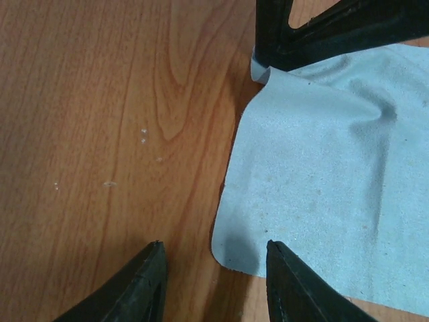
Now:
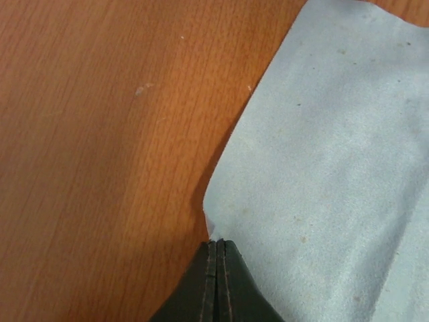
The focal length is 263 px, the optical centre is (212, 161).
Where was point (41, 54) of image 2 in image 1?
out of view
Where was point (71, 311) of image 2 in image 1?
out of view
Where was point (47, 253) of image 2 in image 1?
out of view
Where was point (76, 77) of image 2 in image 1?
out of view
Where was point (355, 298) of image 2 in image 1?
moved
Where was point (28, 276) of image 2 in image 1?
out of view
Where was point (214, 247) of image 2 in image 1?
on the gripper
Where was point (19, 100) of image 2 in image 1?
out of view
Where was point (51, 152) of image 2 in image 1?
out of view
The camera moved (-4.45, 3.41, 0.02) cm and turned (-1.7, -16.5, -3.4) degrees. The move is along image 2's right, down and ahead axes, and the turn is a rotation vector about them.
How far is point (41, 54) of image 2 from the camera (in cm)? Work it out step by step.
Match in image 1: out of view, so can't triangulate
Depth ≈ 12.4 cm
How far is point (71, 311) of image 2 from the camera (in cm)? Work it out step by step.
Match in image 1: out of view, so can't triangulate
Depth ≈ 9.9 cm
